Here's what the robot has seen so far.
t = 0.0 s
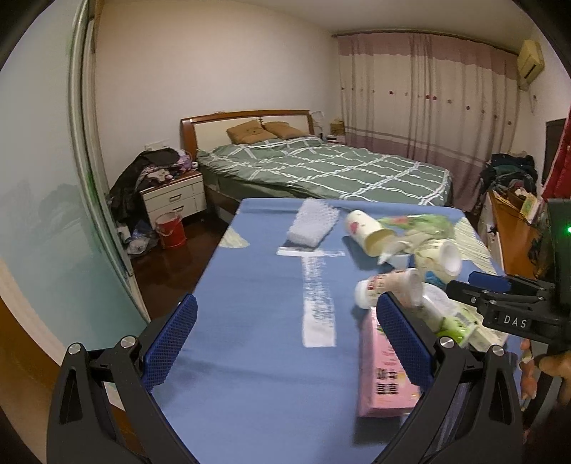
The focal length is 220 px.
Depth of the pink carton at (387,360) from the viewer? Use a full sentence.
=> The distance between the lens and the pink carton at (387,360) is 16.9 cm.
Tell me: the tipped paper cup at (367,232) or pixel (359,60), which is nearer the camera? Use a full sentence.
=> Comparing how far the tipped paper cup at (367,232) and pixel (359,60) are from the camera, the nearer is the tipped paper cup at (367,232).
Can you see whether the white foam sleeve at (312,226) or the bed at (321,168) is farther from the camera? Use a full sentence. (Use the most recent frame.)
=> Of the two, the white foam sleeve at (312,226) and the bed at (321,168), the farther is the bed.
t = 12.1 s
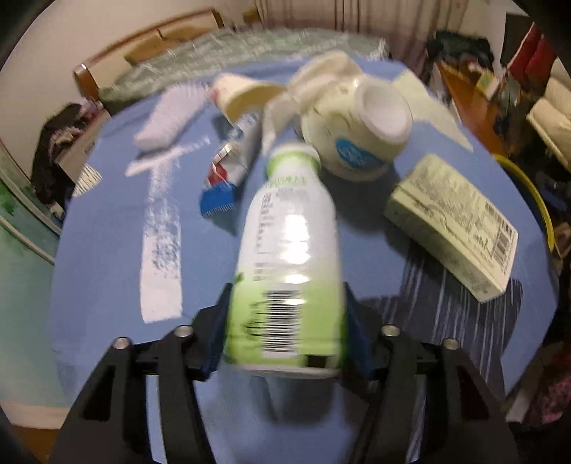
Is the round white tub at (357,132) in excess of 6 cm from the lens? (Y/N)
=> Y.
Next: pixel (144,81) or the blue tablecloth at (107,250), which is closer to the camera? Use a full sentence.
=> Between pixel (144,81) and the blue tablecloth at (107,250), the one that comes first in depth is the blue tablecloth at (107,250).
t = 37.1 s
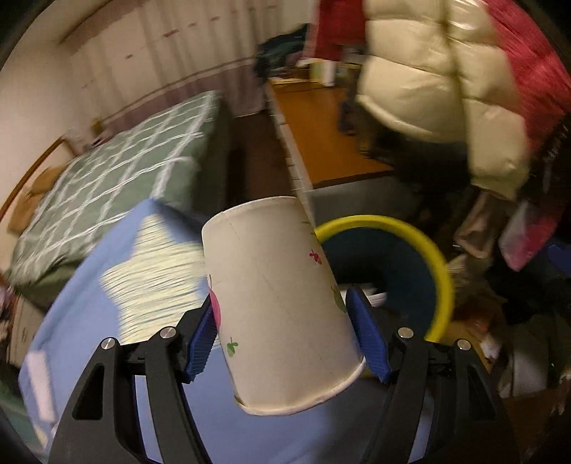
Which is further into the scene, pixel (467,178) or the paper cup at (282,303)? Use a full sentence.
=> Between pixel (467,178) and the paper cup at (282,303), the one lying at greater depth is pixel (467,178).
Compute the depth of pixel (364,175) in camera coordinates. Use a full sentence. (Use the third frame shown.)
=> Pixel (364,175) appears at a camera distance of 58.5 cm.
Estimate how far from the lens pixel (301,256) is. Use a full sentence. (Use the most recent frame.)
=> The image puts pixel (301,256) at a depth of 8.9 cm.
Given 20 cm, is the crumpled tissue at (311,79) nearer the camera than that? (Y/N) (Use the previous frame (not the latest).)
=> Y.
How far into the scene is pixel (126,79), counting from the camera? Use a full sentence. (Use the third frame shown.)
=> Measured from the camera, pixel (126,79) is 169.6 cm away.
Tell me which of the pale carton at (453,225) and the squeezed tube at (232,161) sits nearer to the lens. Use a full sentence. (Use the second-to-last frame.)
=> Of the two, the pale carton at (453,225) and the squeezed tube at (232,161), the one nearest the camera is the pale carton.
